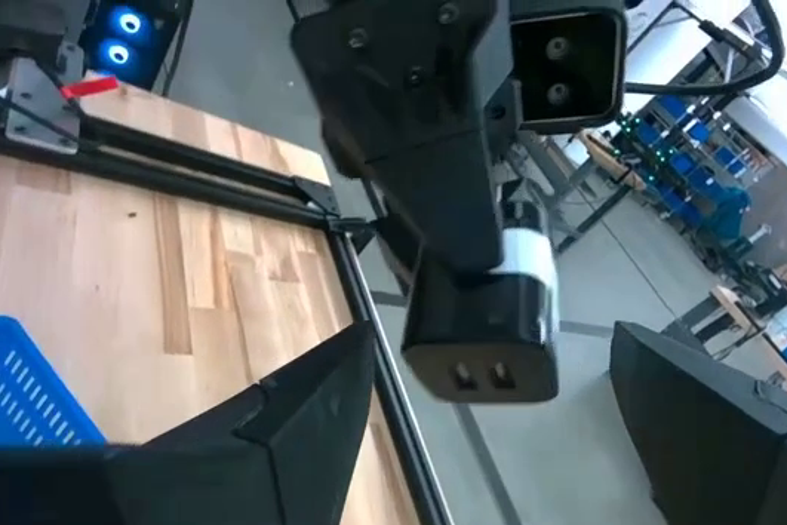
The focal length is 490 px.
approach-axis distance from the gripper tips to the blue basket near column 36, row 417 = 5.8in
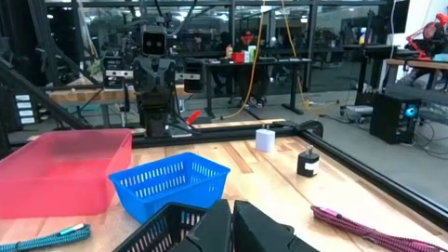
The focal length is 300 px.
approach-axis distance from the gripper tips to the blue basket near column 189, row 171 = 15.7in
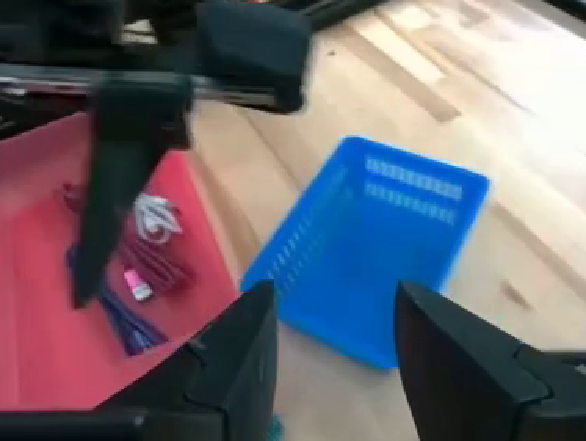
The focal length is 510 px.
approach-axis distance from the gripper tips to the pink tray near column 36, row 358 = 8.8in
